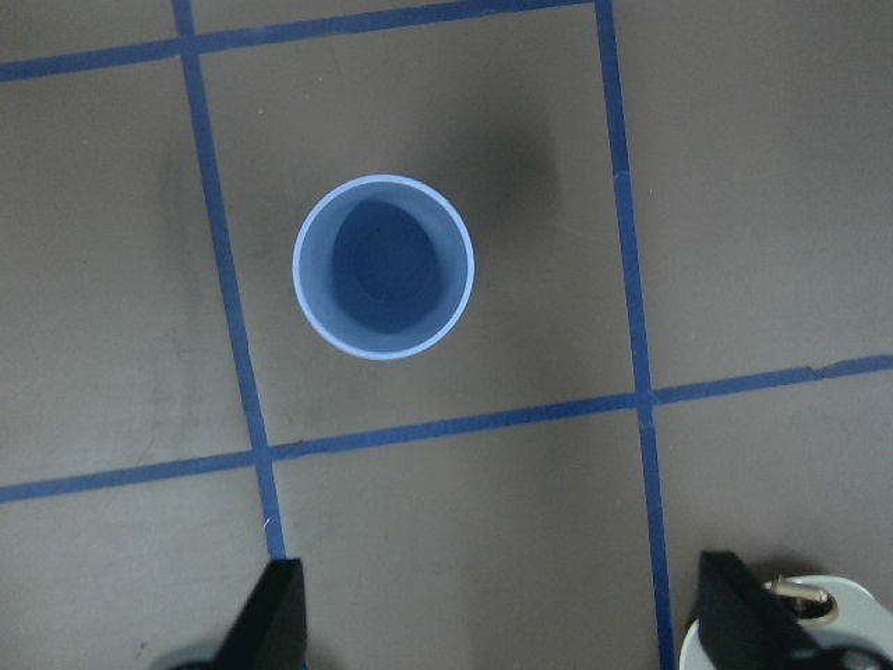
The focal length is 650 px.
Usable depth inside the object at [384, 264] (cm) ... 10.1
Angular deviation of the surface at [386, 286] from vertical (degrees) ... 88
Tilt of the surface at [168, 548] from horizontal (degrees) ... 0
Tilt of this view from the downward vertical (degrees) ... 8
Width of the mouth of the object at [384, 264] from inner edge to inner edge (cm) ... 7.3
